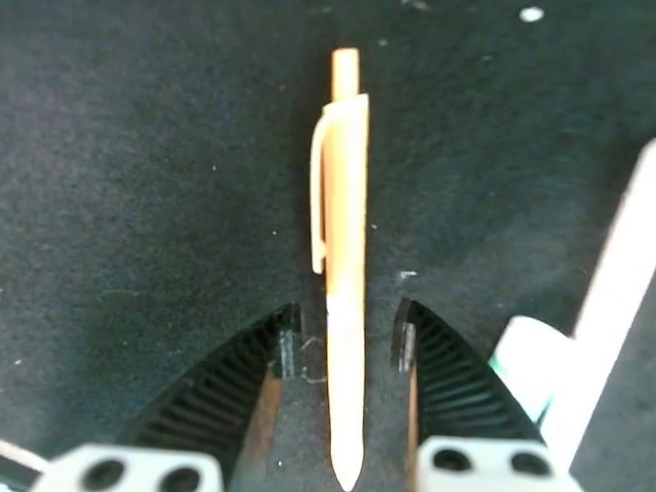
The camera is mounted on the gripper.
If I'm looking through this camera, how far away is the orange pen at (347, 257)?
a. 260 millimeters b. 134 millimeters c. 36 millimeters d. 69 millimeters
b
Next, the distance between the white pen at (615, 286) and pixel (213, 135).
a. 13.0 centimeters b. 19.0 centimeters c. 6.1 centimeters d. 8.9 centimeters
a
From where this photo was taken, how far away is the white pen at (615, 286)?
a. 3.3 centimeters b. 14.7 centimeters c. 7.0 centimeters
b
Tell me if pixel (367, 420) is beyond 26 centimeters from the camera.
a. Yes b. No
b
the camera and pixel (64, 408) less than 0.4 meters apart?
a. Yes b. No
a
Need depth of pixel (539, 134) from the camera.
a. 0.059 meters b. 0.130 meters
b
